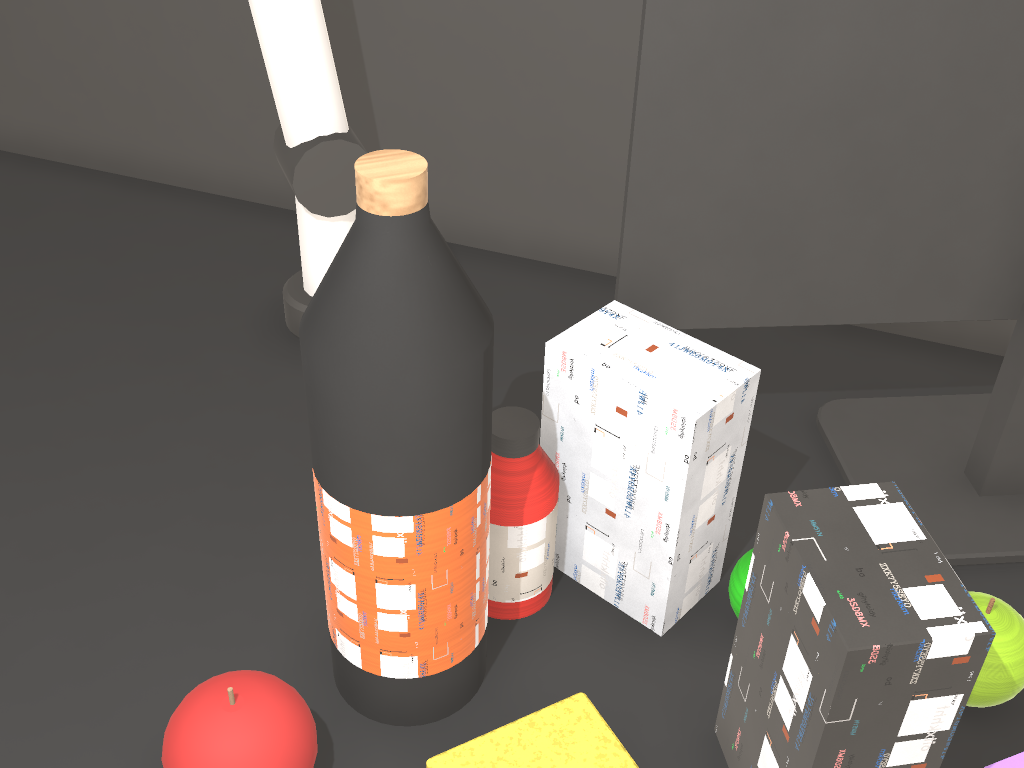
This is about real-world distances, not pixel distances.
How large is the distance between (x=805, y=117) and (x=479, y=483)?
10.70 inches

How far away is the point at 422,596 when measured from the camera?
1.811ft

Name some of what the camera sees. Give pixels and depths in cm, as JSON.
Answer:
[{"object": "bottle", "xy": [401, 453], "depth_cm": 49.6}]

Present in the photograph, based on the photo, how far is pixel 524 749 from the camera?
1.844ft

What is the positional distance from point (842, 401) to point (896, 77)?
0.993ft

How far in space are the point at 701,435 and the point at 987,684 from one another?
0.675ft

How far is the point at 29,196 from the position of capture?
1095 millimetres

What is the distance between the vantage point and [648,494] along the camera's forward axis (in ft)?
2.03

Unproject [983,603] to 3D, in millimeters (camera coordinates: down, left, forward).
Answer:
(121, -259, 616)

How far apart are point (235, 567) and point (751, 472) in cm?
35.7

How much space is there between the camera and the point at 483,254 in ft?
3.37

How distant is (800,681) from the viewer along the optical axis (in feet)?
1.60

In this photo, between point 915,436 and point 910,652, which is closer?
point 910,652

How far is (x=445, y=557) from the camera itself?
0.54 meters

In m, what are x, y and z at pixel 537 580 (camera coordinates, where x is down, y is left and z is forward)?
(0.116, -0.015, 0.662)

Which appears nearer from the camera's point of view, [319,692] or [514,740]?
[514,740]

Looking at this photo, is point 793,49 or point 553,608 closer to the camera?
point 793,49

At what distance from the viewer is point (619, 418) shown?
0.61 m
